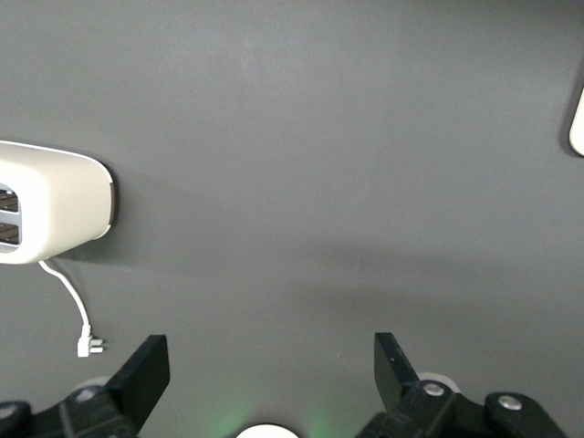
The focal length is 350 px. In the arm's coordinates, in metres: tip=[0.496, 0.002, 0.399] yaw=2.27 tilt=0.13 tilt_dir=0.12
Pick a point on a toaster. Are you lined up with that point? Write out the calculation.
Toaster: pixel (51, 205)
Where the gripper would land: (306, 211)
Gap right in the picture ≈ -0.310 m
Gap up in the picture ≈ 0.035 m
Picture right, in the arm's axes = (cos(yaw), sin(yaw)) = (cos(2.27), sin(2.27)) = (-0.644, 0.765)
Picture up, in the arm's axes = (-sin(yaw), cos(yaw)) = (-0.765, -0.644)
Move = gap right × picture right + gap up × picture up = -0.310 × (-0.644, 0.765) + 0.035 × (-0.765, -0.644) = (0.173, -0.260) m
Target = tip + move = (0.496, 0.002) + (0.173, -0.260) = (0.669, -0.258) m
Distance to move = √(0.173² + (-0.260)²) = 0.312 m
Lined up (within 0.02 m)? 0.312 ≥ 0.02, so no
